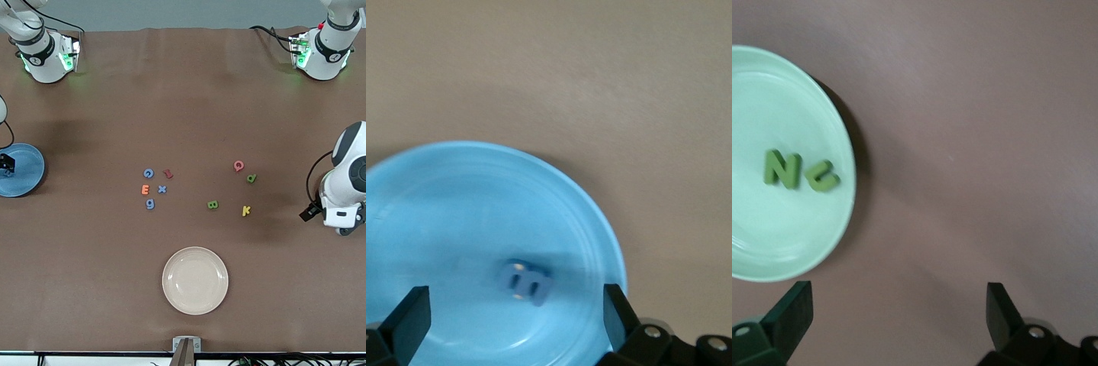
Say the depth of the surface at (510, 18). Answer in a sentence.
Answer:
From the lens, the surface at (510, 18) is about 7.1 inches away.
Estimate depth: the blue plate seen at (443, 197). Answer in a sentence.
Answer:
From where the picture was taken, the blue plate seen at (443, 197) is about 7.5 inches away.
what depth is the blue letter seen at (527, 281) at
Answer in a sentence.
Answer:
Relative to the camera, the blue letter seen at (527, 281) sits at a depth of 7.7 inches.
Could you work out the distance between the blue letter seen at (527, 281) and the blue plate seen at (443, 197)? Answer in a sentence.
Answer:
The segment joining the blue letter seen at (527, 281) and the blue plate seen at (443, 197) has a length of 3.1 inches.
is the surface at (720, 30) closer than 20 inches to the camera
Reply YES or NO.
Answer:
YES
